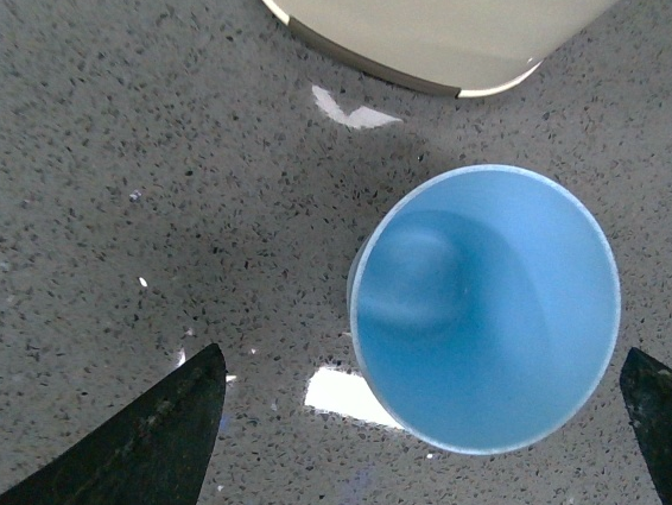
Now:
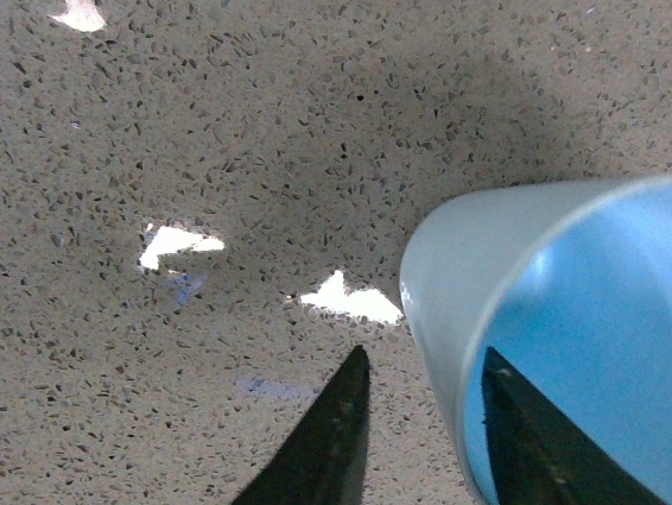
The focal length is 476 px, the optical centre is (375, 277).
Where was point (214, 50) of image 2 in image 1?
[614, 168]
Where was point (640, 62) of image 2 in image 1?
out of view
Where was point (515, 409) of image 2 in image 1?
on the gripper
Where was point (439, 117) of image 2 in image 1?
out of view
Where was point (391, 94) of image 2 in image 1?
out of view
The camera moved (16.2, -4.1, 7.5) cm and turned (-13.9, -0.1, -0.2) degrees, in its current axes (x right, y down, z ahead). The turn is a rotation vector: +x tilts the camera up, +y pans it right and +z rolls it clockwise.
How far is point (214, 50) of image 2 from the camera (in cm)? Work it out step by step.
Same point in image 1: (614, 168)
Lens distortion: small
Corrected for the turn = (614, 168) rotated by (13.9, 0.1, 0.2) degrees = (638, 37)
Shift in x = 638 - 214 = 424 px
Pixels from centre = 638 - 375 = 263 px
Depth = (focal length * move right - pixels from centre * move ahead) / shift = (476 * 16.2 - 263 * 7.5) / 424 = (7711.2 - 1972.5) / 424 = 5738.7 / 424 = 13.5 cm
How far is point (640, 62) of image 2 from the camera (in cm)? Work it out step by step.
Same point in image 1: out of view, so can't triangulate
Depth by eye ~ 16.0 cm
